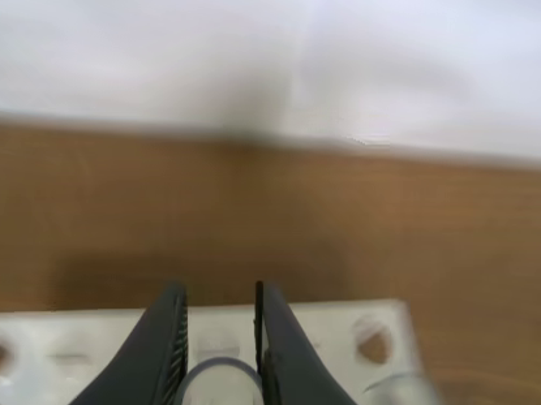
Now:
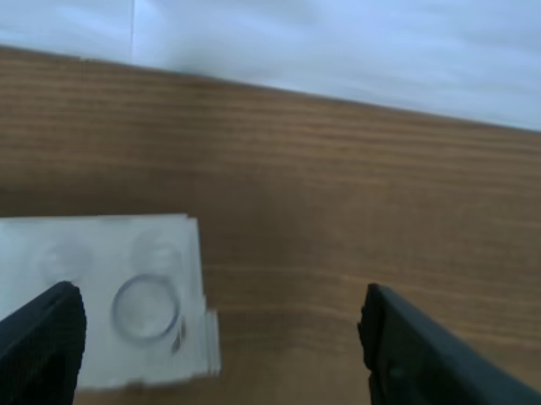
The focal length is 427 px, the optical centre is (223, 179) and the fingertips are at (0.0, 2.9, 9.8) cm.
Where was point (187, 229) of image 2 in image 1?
[398, 313]
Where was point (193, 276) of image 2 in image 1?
[413, 358]
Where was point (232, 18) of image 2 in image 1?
[387, 95]
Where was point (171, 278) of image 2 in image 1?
[393, 359]
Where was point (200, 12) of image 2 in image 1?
[357, 92]
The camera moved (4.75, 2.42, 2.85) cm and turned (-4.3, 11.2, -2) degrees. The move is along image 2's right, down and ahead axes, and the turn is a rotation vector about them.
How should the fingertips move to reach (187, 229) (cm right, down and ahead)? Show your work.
In image 1: (398, 313)
Lens distortion: small
Without the rotation = (398, 313) rotated by (4.3, -11.2, 2) degrees = (300, 276)
Disparity in x = 300 - 187 = 113 px
Pixels from centre = 300 - 223 = 77 px
Depth = (focal length · move right - pixels from centre · move ahead) / disparity = (427 · 4.75 - 77 · 2.85) / 113 = (2028.25 - 219.45) / 113 = 1808.8 / 113 = 16.0 cm
Right of the camera = (x - centre x) · depth / focal length = (187 - 223) · 16.0 / 427 = -1.3 cm
Down from the camera = (y - centre y) · depth / focal length = (229 - 179) · 16.0 / 427 = 1.9 cm
From the fingertips = (right, down, depth) - fingertips = (-1.3, 1.9, 16.0) - (0.0, 2.9, 9.8) = (-1.3, -1.0, 6.2) cm
Between the fingers? no
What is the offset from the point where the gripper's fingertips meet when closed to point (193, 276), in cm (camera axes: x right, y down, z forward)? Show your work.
In image 1: (413, 358)
Lens distortion: small
Without the rotation = (413, 358) rotated by (4.3, -11.2, 2) degrees = (311, 316)
Disparity in x = 311 - 193 = 118 px
Pixels from centre = 311 - 223 = 88 px
Depth = (focal length · move right - pixels from centre · move ahead) / disparity = (427 · 4.75 - 88 · 2.85) / 118 = (2028.25 - 250.8) / 118 = 1777.45 / 118 = 15.1 cm
Right of the camera = (x - centre x) · depth / focal length = (193 - 223) · 15.1 / 427 = -1.1 cm
Down from the camera = (y - centre y) · depth / focal length = (276 - 179) · 15.1 / 427 = 3.4 cm
From the fingertips = (right, down, depth) - fingertips = (-1.1, 3.4, 15.1) - (0.0, 2.9, 9.8) = (-1.1, 0.5, 5.3) cm
Between the fingers? no
